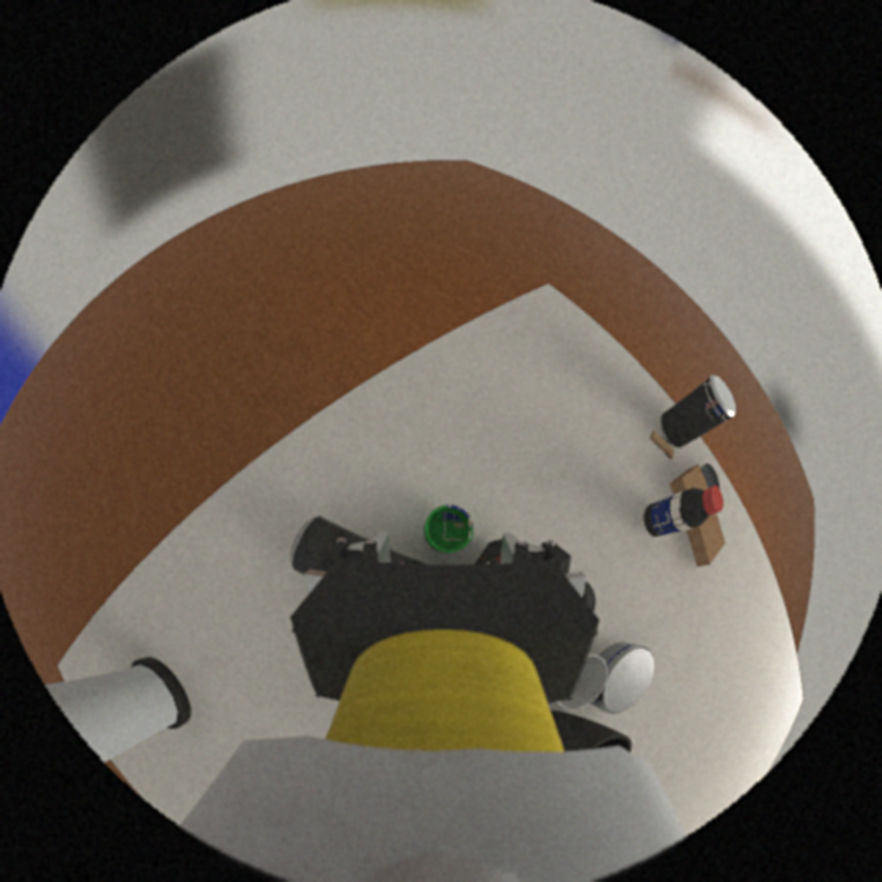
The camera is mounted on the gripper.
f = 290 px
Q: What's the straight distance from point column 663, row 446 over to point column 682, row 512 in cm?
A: 14.3
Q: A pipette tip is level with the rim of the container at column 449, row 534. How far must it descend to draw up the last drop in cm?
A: 2.0
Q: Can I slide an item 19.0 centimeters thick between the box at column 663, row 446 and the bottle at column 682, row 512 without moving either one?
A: Nope.
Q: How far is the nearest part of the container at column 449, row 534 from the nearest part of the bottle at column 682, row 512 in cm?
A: 23.8
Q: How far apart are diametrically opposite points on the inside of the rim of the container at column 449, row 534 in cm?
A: 3.7
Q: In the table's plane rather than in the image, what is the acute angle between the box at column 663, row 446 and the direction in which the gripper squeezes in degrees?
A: 36
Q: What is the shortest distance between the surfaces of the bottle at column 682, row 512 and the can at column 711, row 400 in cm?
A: 11.4
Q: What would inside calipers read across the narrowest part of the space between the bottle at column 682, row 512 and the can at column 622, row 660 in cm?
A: 13.9
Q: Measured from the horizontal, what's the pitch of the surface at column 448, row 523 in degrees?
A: 1
